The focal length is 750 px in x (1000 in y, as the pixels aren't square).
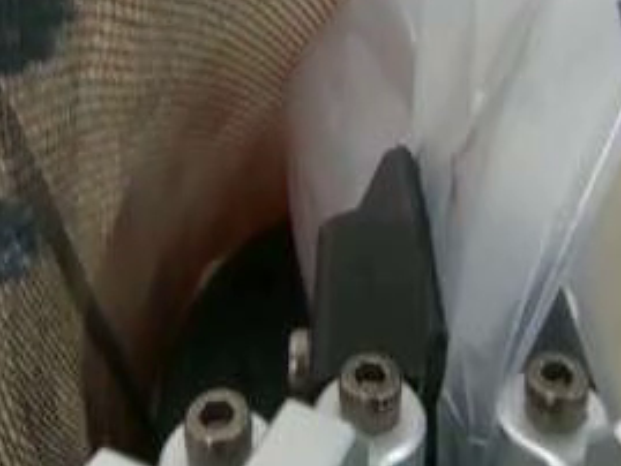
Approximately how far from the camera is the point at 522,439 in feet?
0.292

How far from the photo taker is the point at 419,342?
0.326 feet

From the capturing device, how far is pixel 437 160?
0.420 feet

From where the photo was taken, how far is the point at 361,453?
0.081 metres
